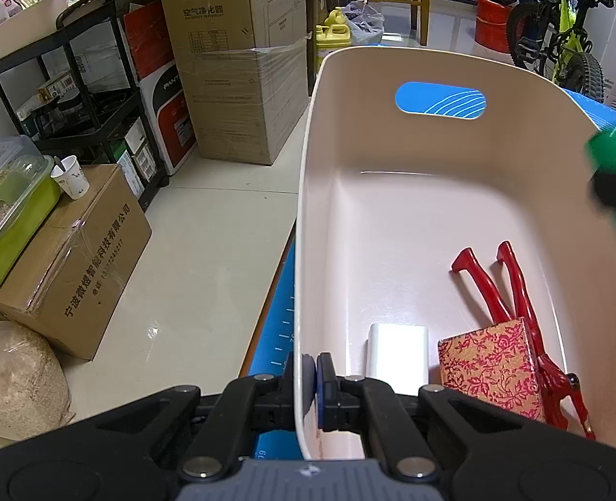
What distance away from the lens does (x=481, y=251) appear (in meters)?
0.263

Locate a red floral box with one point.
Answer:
[491,375]

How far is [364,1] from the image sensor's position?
138.0 cm

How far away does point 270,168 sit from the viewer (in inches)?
39.98

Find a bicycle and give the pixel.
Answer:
[564, 29]

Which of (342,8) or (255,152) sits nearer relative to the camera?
(255,152)

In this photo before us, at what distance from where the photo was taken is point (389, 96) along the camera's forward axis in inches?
10.83

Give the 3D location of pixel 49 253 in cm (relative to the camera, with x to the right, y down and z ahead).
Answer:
(-49.2, -0.3, 56.7)

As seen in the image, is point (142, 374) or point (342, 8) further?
point (342, 8)

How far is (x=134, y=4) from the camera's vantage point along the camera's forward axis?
672 millimetres

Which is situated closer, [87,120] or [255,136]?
[87,120]

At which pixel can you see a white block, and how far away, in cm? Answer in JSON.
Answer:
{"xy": [398, 358], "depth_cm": 19.1}

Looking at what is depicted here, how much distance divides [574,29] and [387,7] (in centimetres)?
172.3

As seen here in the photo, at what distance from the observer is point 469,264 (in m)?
0.243

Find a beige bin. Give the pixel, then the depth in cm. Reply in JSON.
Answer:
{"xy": [408, 229], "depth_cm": 27.8}

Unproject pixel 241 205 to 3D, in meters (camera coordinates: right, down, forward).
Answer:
(-0.172, -0.116, 0.931)

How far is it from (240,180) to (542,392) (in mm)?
924

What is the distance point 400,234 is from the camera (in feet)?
0.905

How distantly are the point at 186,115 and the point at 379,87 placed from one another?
86.7 centimetres

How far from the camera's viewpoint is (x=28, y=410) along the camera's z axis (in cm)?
48.1

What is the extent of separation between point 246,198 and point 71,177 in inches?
17.99

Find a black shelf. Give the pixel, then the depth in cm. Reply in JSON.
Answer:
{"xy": [81, 87], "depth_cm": 59.3}
